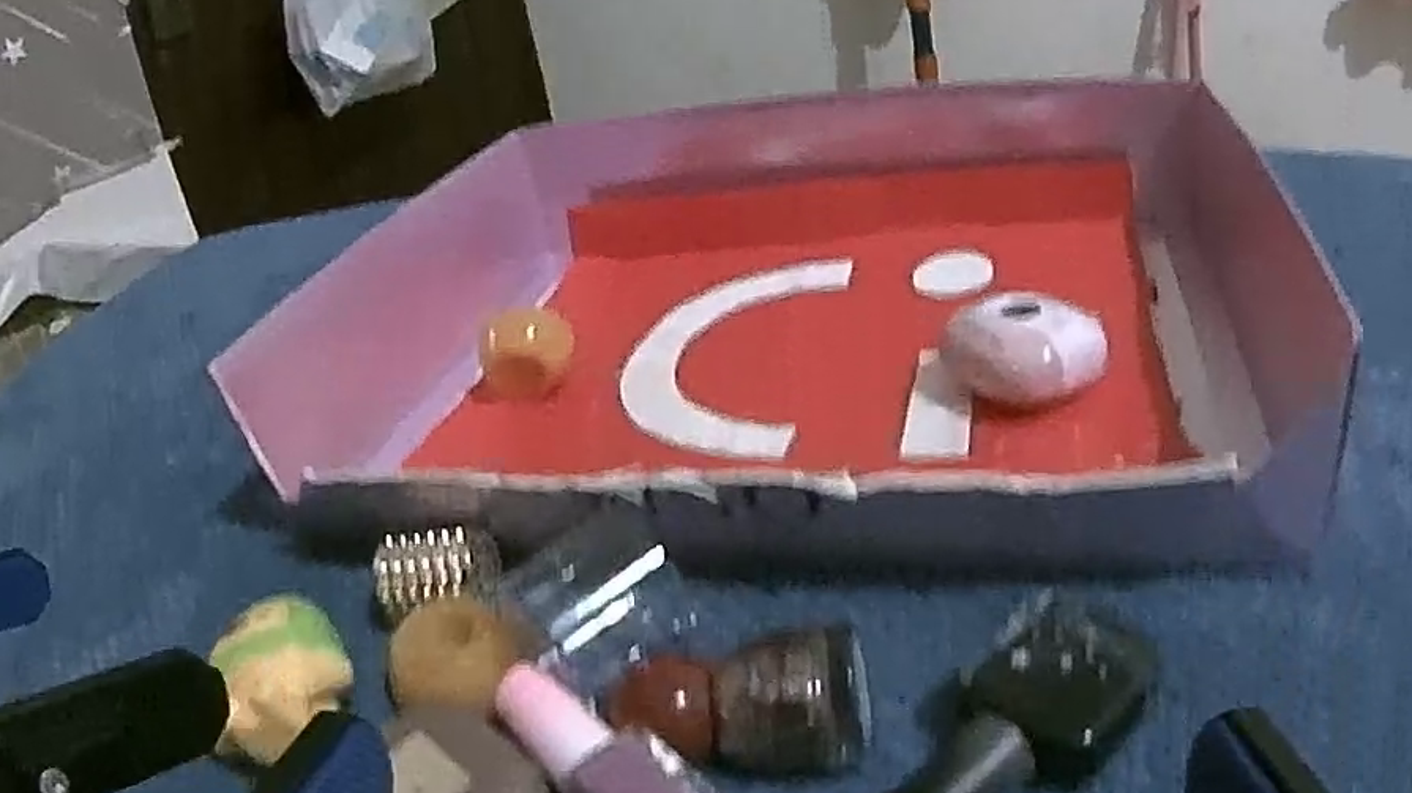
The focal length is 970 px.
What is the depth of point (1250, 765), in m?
0.090
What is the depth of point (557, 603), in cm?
21.5
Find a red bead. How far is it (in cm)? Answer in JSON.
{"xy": [669, 700], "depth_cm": 20.1}
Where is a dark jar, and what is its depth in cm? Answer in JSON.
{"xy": [800, 697], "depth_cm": 19.6}
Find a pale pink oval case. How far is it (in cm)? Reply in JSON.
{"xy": [1024, 350], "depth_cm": 28.4}
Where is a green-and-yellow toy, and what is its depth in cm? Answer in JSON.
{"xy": [283, 669], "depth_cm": 20.9}
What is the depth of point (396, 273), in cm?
35.6
